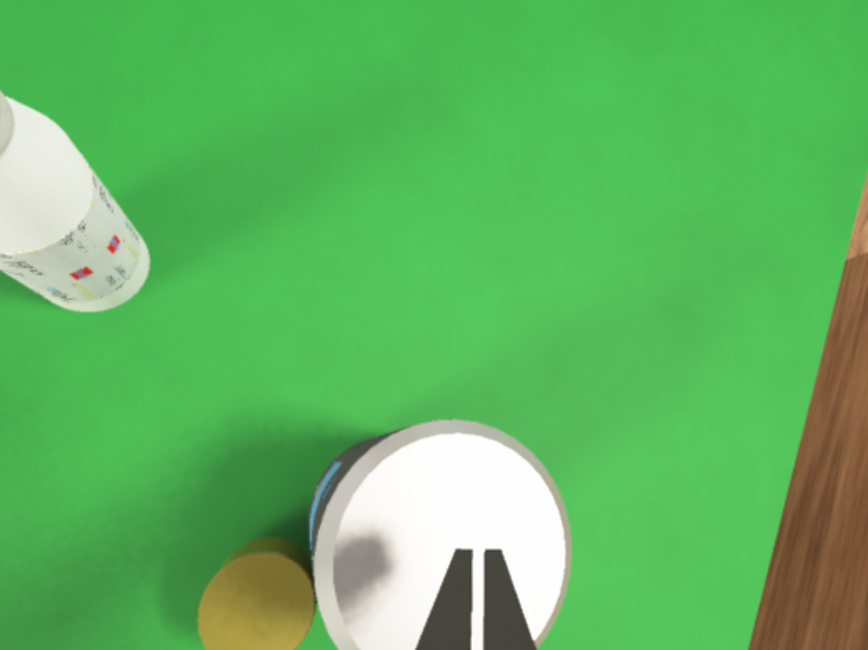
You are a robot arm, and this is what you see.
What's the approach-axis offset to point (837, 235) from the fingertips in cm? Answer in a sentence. I'd say 28.3 centimetres.
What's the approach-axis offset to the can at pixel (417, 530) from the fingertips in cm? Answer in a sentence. I'd say 2.7 centimetres.
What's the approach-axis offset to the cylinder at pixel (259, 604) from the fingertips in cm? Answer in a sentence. I'd say 7.3 centimetres.
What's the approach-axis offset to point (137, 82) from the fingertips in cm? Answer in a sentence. I'd say 17.9 centimetres.
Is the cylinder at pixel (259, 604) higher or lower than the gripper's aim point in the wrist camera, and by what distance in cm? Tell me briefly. Around 6.3 centimetres down, I think.
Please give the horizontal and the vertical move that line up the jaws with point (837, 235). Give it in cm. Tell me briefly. Roughly 23.5 centimetres right and 5.2 centimetres up.
